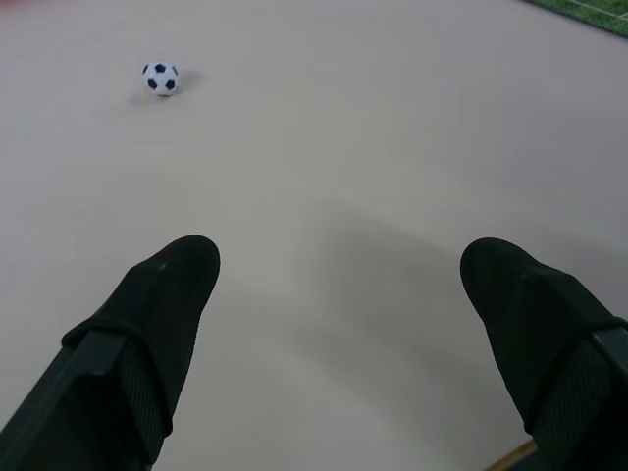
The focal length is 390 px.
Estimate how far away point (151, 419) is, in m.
0.067
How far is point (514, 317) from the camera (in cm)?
8.0
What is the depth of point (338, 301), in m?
0.153
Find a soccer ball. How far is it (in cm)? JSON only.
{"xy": [160, 78], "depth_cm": 27.7}
